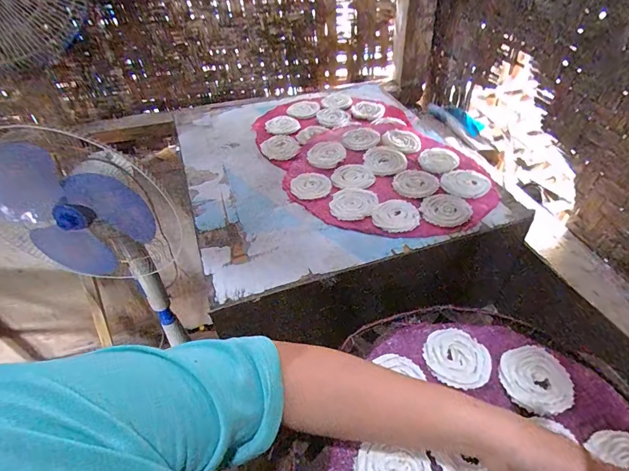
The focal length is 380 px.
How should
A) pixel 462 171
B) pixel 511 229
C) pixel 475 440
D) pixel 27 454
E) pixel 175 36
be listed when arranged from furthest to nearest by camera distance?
pixel 175 36
pixel 462 171
pixel 511 229
pixel 475 440
pixel 27 454

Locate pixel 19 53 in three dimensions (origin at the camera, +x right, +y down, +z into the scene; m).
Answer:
(-0.600, -0.370, 0.786)

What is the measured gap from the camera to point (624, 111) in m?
0.62

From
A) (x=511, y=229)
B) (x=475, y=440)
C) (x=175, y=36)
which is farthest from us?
(x=175, y=36)

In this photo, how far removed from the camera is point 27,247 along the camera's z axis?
1.11m

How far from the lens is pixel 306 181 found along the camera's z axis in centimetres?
69.0

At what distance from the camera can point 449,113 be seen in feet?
3.57

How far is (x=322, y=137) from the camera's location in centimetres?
79.5

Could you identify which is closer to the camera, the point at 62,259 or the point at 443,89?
the point at 62,259

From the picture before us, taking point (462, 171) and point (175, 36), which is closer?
point (462, 171)

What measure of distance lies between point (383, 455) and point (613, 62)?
72.1cm

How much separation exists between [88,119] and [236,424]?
3.431ft

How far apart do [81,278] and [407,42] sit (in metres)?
1.24

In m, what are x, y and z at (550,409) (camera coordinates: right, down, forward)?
(0.260, 0.192, 0.410)

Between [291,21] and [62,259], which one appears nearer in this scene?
[62,259]

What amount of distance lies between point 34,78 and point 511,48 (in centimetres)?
106.5

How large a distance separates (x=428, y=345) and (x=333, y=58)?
982 millimetres

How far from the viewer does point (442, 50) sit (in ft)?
3.63

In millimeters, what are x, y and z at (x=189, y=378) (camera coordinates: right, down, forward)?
(-91, 104, 278)

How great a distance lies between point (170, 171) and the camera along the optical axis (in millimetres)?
1096

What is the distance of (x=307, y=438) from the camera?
0.40 metres

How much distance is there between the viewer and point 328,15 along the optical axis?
3.535ft

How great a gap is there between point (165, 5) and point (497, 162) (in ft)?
3.09
